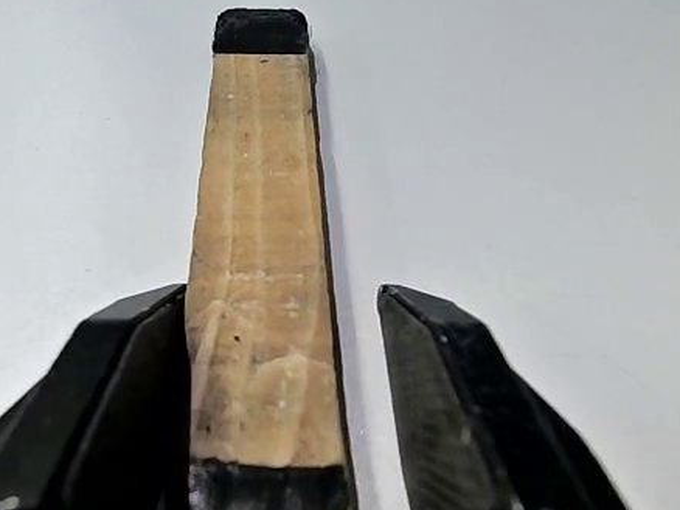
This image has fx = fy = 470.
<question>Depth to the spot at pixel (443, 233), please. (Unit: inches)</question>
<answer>4.8 inches</answer>
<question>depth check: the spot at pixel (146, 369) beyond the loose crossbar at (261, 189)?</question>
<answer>nope</answer>
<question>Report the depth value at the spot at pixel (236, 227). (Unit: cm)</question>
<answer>9.9 centimeters</answer>
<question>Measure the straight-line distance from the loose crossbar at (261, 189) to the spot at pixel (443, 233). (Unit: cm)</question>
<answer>4.7 centimeters</answer>
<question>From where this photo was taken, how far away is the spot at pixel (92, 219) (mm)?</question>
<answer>112 millimeters</answer>
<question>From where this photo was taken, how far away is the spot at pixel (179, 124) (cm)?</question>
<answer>13.1 centimeters</answer>
